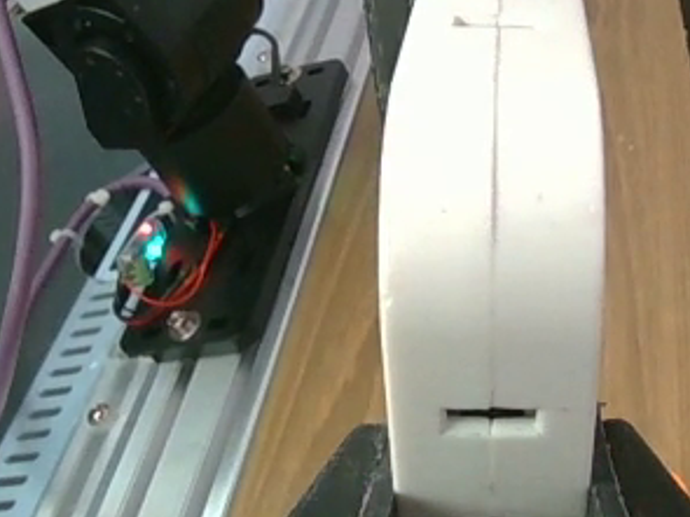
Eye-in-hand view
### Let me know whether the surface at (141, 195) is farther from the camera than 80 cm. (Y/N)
N

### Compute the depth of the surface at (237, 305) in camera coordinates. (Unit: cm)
Depth: 42.1 cm.

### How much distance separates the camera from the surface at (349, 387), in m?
Looks like 0.372 m.

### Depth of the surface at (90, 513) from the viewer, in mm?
About 388 mm from the camera.

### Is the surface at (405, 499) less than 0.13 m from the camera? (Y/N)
Y

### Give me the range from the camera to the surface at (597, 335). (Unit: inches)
It's about 2.7 in away.

